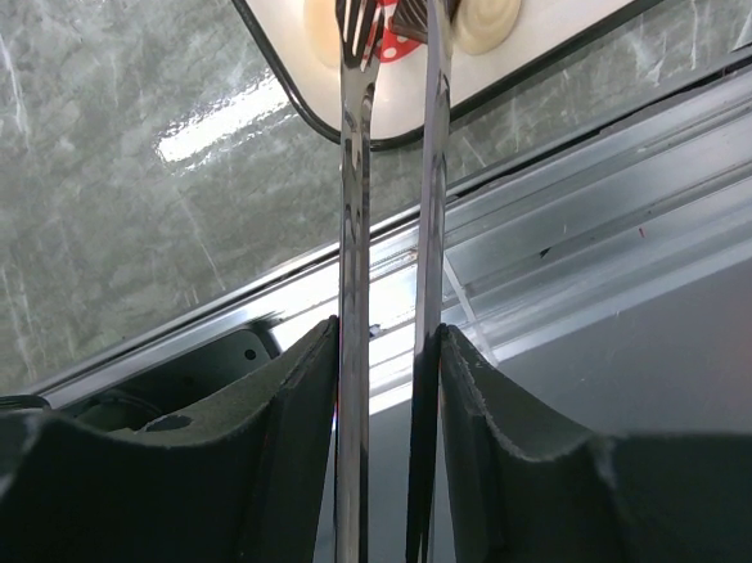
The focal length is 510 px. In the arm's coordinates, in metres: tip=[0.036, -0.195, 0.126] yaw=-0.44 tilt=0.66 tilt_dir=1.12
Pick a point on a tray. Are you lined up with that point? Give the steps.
Tray: pixel (575, 0)
Spot straight below the gripper: (398, 256)
Offset right in the picture ≈ 0.080 m
Offset up in the picture ≈ 0.123 m
Picture right, in the arm's axes = (cos(yaw), sin(yaw)) = (cos(-0.44), sin(-0.44)) = (0.905, -0.426)
Picture up, in the arm's axes = (-sin(yaw), cos(yaw)) = (0.426, 0.905)
Move = offset right × picture right + offset up × picture up = 0.080 × (0.905, -0.426) + 0.123 × (0.426, 0.905) = (0.125, 0.077) m
Goal = tip + move = (0.036, -0.195) + (0.125, 0.077) = (0.161, -0.118) m
Length of the move = √(0.125² + 0.077²) = 0.147 m
Lined up (within 0.02 m)? 0.147 ≥ 0.02, so no
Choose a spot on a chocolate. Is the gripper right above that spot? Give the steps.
Chocolate: pixel (409, 18)
Spot straight below the gripper: (398, 256)
Offset right in the picture ≈ 0.004 m
Offset up in the picture ≈ 0.114 m
Picture right, in the arm's axes = (cos(yaw), sin(yaw)) = (cos(-0.44), sin(-0.44)) = (0.905, -0.426)
Picture up, in the arm's axes = (-sin(yaw), cos(yaw)) = (0.426, 0.905)
Move = offset right × picture right + offset up × picture up = 0.004 × (0.905, -0.426) + 0.114 × (0.426, 0.905) = (0.052, 0.101) m
Goal = tip + move = (0.036, -0.195) + (0.052, 0.101) = (0.088, -0.094) m
Length of the move = √(0.052² + 0.101²) = 0.114 m
Lined up (within 0.02 m)? 0.114 ≥ 0.02, so no
